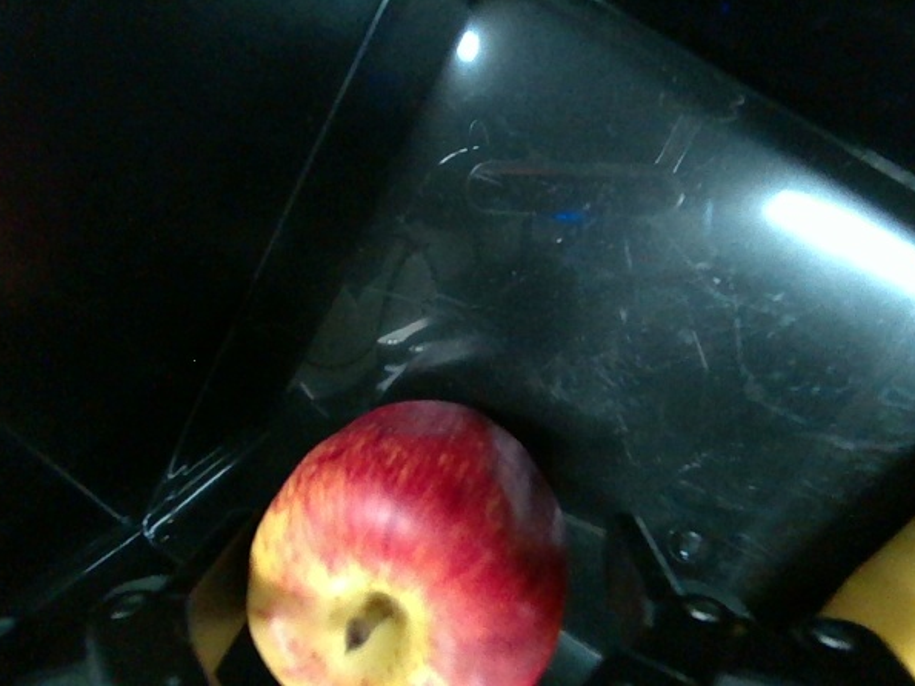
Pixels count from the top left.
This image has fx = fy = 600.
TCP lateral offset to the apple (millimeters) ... 2 to the left
